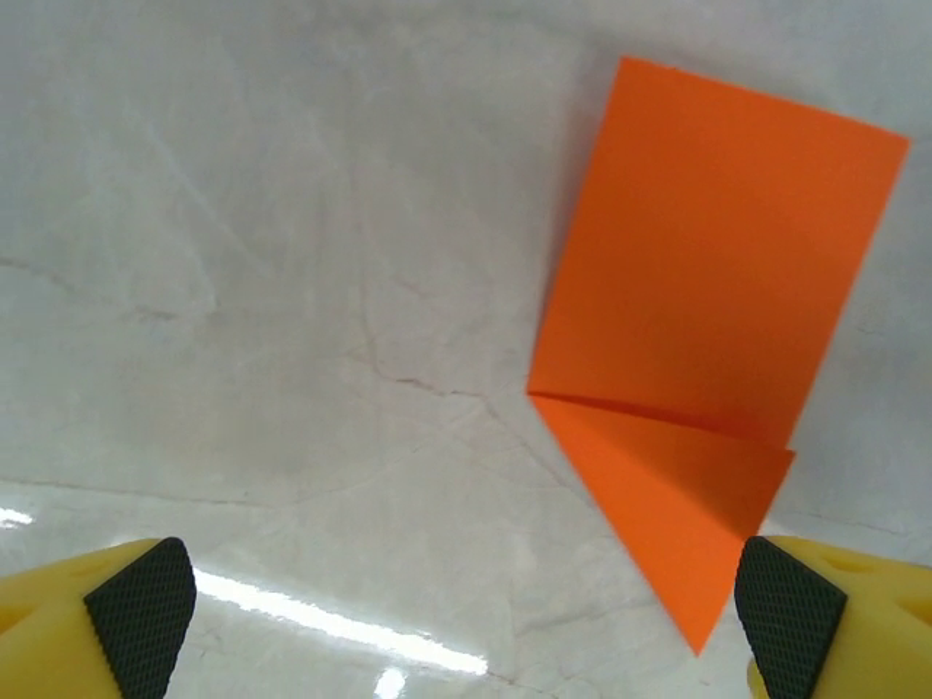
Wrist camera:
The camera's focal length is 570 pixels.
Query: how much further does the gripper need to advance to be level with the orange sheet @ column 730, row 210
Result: 0.135 meters more.
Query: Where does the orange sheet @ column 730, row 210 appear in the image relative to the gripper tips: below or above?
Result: The orange sheet @ column 730, row 210 appears above the gripper tips in the image.
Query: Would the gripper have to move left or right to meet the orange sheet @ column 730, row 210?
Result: I'm going with right.
